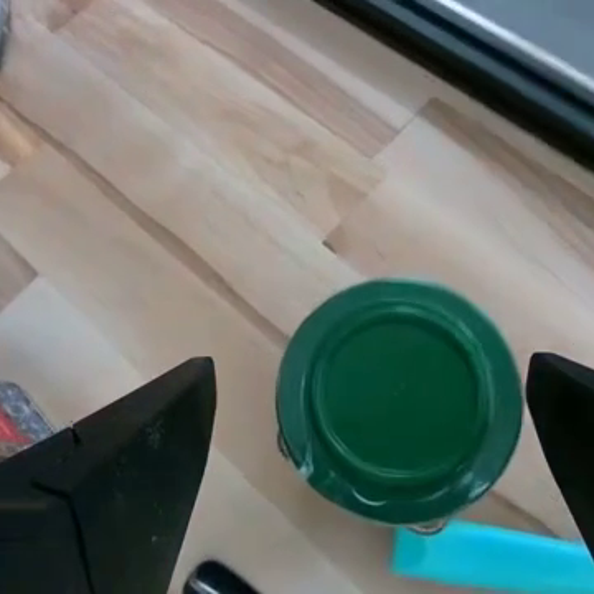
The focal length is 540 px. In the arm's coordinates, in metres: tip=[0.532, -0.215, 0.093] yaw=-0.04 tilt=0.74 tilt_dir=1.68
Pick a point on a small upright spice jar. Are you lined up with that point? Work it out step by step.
Small upright spice jar: at (398, 393)
Spot straight below the gripper: (386, 385)
Error right in the image ≈ 0.002 m
Error up in the image ≈ -0.004 m
Image right, in the arm's axes = (cos(yaw), sin(yaw)) = (cos(-0.04), sin(-0.04)) = (0.999, -0.040)
Image up, in the arm's axes = (-sin(yaw), cos(yaw)) = (0.040, 0.999)
Move = error right × image right + error up × image up = 0.002 × (0.999, -0.040) + (-0.004) × (0.040, 0.999) = (0.002, -0.004) m
New position = tip + move = (0.532, -0.215) + (0.002, -0.004) = (0.534, -0.219) m
Distance to move = √(0.002² + (-0.004)²) = 0.004 m
Lined up (within 0.02 m)? 0.004 < 0.02, so yes
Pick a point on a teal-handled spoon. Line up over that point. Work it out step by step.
Teal-handled spoon: at (494, 553)
Spot straight below the gripper: (386, 385)
Error right in the image ≈ 0.030 m
Error up in the image ≈ -0.038 m
Image right, in the arm's axes = (cos(yaw), sin(yaw)) = (cos(-0.04), sin(-0.04)) = (0.999, -0.040)
Image up, in the arm's axes = (-sin(yaw), cos(yaw)) = (0.040, 0.999)
Move = error right × image right + error up × image up = 0.030 × (0.999, -0.040) + (-0.038) × (0.040, 0.999) = (0.028, -0.039) m
New position = tip + move = (0.532, -0.215) + (0.028, -0.039) = (0.560, -0.254) m
Distance to move = √(0.028² + (-0.039)²) = 0.048 m
Lined up before the move (within 0.02 m)? 0.048 ≥ 0.02, so no
